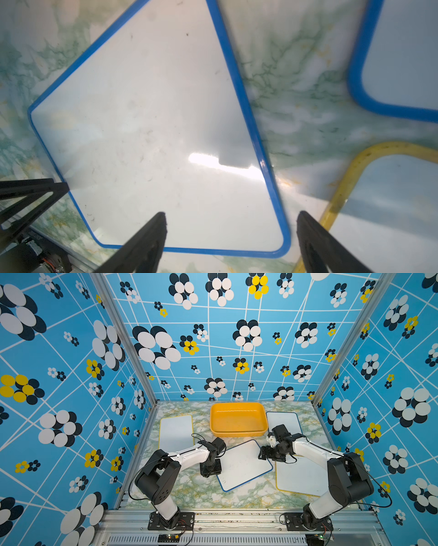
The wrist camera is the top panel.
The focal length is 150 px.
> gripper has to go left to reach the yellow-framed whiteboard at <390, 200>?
No
